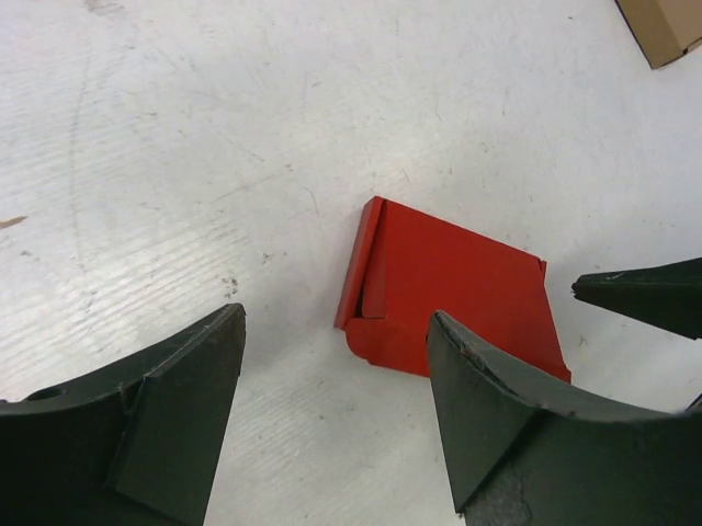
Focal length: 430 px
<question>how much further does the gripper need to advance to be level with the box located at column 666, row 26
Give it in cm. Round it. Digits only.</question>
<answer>31</answer>
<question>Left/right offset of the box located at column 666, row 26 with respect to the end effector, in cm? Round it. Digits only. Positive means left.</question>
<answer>-27</answer>
